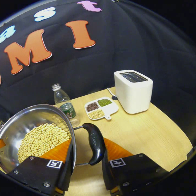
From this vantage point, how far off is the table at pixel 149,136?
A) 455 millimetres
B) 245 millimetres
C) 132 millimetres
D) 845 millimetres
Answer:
B
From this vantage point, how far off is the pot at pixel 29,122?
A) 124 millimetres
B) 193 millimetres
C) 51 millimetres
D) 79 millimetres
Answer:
B
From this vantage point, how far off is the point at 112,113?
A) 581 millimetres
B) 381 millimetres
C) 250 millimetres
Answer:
B
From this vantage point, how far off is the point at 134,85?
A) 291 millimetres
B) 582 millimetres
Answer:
A
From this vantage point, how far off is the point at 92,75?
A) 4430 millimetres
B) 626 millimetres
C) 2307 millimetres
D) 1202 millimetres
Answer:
B
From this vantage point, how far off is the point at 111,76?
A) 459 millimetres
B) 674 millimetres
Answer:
B
